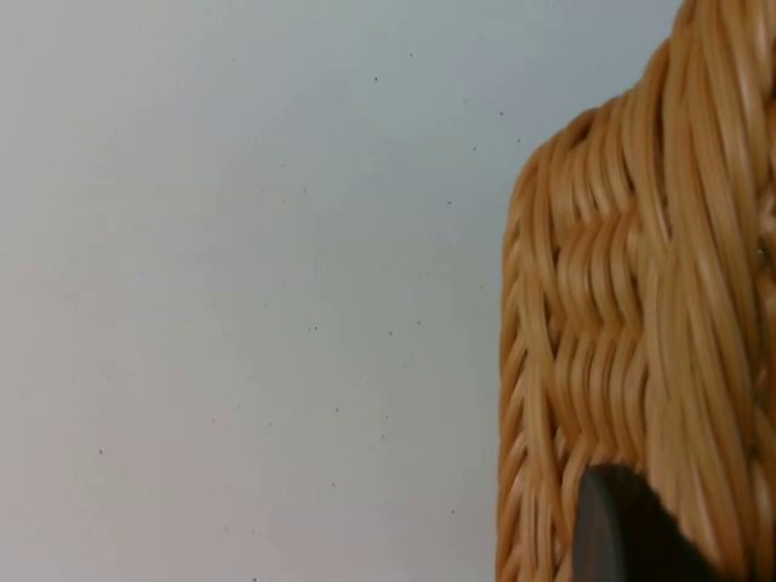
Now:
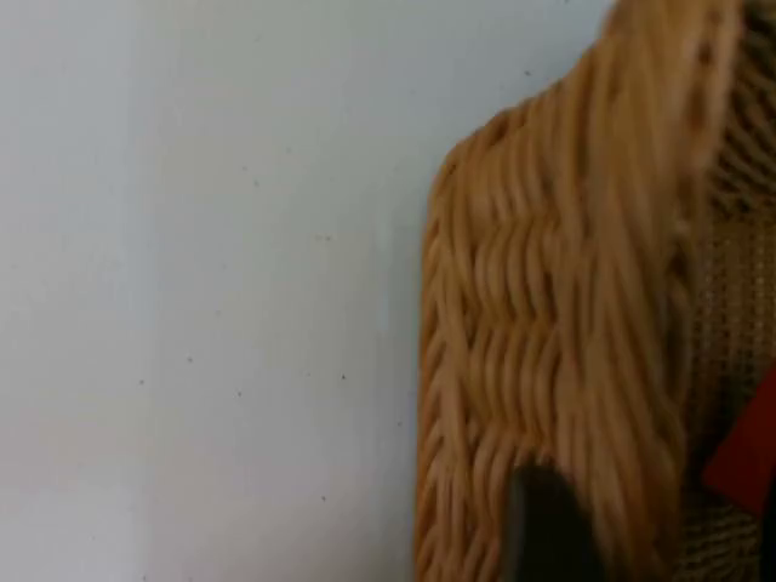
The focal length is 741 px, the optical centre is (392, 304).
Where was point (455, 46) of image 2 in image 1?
[391, 206]
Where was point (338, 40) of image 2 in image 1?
[314, 221]
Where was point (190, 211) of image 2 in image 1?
[237, 329]
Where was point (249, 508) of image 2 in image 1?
[288, 489]
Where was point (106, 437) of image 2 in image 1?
[204, 451]
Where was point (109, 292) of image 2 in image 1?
[199, 377]
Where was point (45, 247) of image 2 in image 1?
[165, 358]
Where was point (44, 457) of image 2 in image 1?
[174, 463]
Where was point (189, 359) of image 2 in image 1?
[245, 408]
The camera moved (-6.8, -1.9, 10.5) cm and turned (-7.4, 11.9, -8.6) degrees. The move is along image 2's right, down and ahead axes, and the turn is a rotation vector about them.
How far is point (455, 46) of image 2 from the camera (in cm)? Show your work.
Same point in image 1: (391, 206)
Lens distortion: small
Without the rotation = (391, 206) rotated by (7.4, -11.9, 8.6) degrees = (256, 92)
Shift in x = 256 - 455 = -199 px
Pixels from centre = 256 - 392 = -136 px
Depth = (focal length * move right - pixels from centre * move ahead) / shift = (741 * (-6.8) - (-136) * 10.5) / (-199) = (-5038.8 - (-1428)) / (-199) = -3610.8 / (-199) = 18.1 cm
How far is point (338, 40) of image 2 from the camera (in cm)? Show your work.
Same point in image 1: (314, 221)
Lens distortion: small
Without the rotation = (314, 221) rotated by (7.4, -11.9, 8.6) degrees = (171, 93)
Shift in x = 171 - 338 = -167 px
Pixels from centre = 171 - 392 = -221 px
Depth = (focal length * move right - pixels from centre * move ahead) / shift = (741 * (-6.8) - (-221) * 10.5) / (-167) = (-5038.8 - (-2320.5)) / (-167) = -2718.3 / (-167) = 16.3 cm
